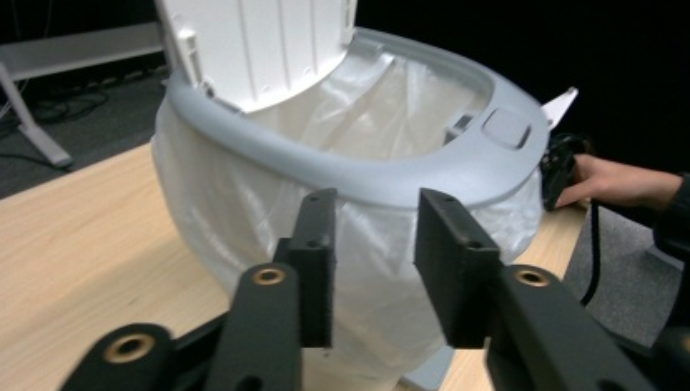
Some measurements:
Pixel x=148, y=278: how much farther than pixel x=399, y=338? Depth-wise, pixel x=148, y=278 exceeds pixel x=399, y=338 by 223 millimetres.
Distance from pixel x=368, y=65 to pixel x=148, y=278? Pixel x=368, y=65 lies at a distance from pixel x=148, y=278 of about 313 millimetres.
For this image, determine the depth of pixel x=145, y=132. Pixel x=145, y=132 appears at a camera distance of 1727 millimetres.
With pixel x=226, y=358 as zero, what's the depth of pixel x=368, y=65? Pixel x=368, y=65 sits deeper in the scene than pixel x=226, y=358, by 242 millimetres.
Where along the depth axis is pixel x=133, y=69, counting from the camera? The distance from the camera to pixel x=133, y=69 is 2096 millimetres.
